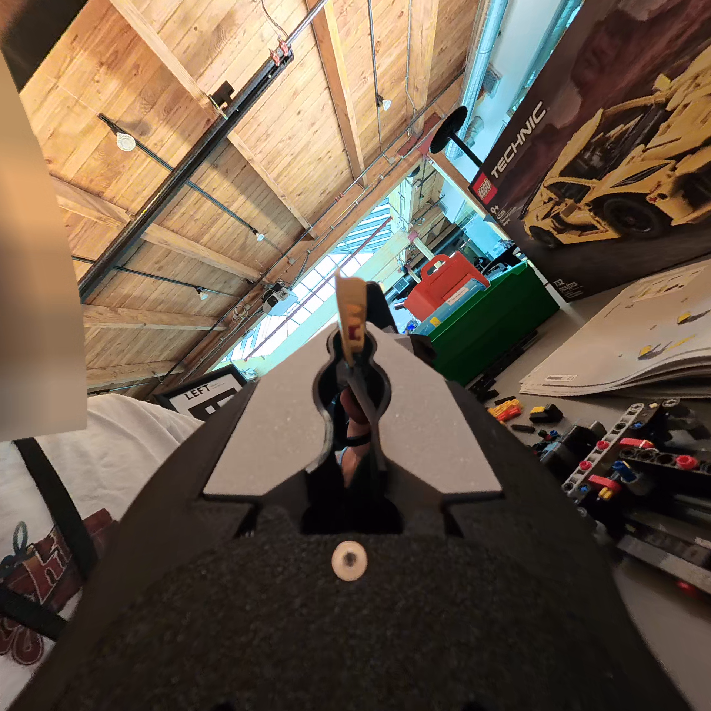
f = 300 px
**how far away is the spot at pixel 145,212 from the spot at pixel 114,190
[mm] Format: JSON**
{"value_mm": 450}

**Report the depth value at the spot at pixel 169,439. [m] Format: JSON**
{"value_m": 0.375}

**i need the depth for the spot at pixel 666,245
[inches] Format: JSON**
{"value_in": 13.0}

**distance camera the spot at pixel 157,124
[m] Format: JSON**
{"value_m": 2.470}

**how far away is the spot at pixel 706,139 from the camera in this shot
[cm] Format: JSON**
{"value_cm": 25.6}

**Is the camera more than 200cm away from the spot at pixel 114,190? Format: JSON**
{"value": true}

